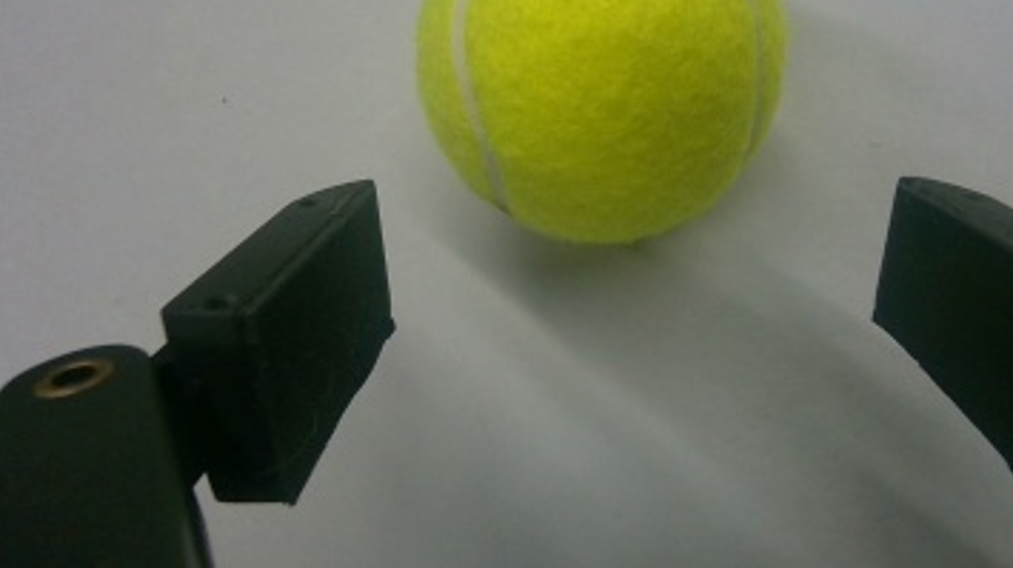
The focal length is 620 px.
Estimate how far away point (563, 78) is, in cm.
8.4
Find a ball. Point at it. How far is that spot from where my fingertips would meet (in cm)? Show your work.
Where the fingertips would meet: at (638, 261), depth ≈ 11.2 cm
Ball: at (600, 58), depth ≈ 8.3 cm
Ahead = object depth − fingertip depth = 8.3 − 11.2 = -2.9 cm
Right of the fingertips ≈ -0.7 cm
Down from the fingertips ≈ -2.9 cm
Straight-line distance = √(ahead² + right² + down²) = √((-2.9)² + (-0.7)² + (-2.9)²) = 4.2 cm
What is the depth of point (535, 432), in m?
0.12
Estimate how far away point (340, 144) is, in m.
0.16
